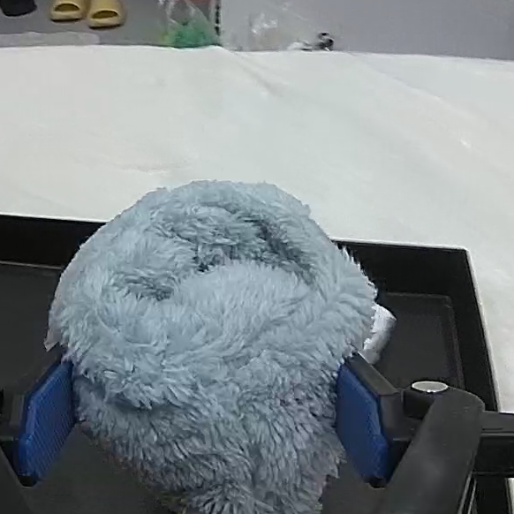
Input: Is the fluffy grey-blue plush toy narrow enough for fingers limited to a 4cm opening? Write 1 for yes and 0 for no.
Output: 0
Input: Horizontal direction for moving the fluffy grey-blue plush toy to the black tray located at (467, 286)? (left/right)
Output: Right
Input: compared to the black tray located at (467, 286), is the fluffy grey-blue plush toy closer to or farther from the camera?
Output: Closer
